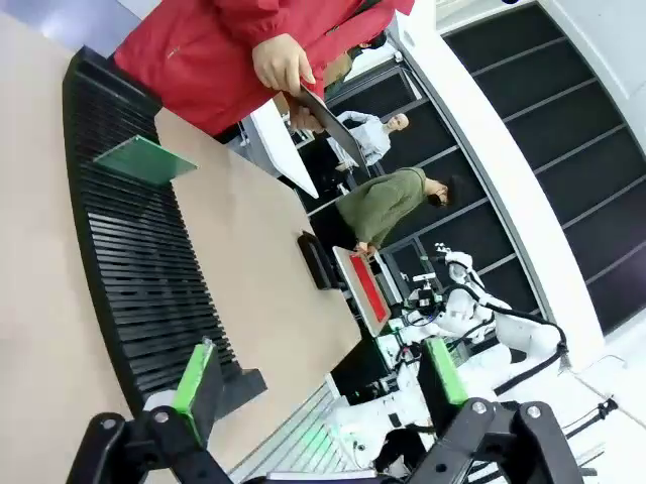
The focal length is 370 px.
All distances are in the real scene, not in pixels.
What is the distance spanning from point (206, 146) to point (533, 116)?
524.2 centimetres

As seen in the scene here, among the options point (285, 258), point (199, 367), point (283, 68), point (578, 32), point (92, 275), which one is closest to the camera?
point (199, 367)

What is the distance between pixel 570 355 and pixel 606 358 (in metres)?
0.57

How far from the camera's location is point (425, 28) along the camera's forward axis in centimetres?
468.8

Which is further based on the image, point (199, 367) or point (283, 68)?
point (283, 68)

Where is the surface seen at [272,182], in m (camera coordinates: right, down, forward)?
(-0.153, -0.199, 1.087)

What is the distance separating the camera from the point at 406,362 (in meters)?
2.33

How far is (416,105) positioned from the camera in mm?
4843

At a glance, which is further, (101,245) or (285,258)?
(285,258)

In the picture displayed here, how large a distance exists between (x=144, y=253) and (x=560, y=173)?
5.45 meters

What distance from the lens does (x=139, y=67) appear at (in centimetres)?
63.5

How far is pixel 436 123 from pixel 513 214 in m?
1.67

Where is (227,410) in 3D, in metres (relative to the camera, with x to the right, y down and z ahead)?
(-0.094, 0.161, 0.329)

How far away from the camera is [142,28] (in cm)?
61.7

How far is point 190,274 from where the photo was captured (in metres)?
0.43

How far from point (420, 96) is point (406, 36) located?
983 mm

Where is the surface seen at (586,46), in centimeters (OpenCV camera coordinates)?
(415.5, -315.7, 401.6)

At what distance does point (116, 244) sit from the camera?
1.076 ft

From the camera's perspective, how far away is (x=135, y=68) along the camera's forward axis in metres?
0.64

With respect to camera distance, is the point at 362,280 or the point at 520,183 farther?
the point at 520,183

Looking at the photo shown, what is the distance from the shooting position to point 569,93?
4298mm

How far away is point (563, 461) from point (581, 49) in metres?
6.64

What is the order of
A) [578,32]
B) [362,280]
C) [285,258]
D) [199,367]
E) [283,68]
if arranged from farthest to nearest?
[578,32], [362,280], [285,258], [283,68], [199,367]
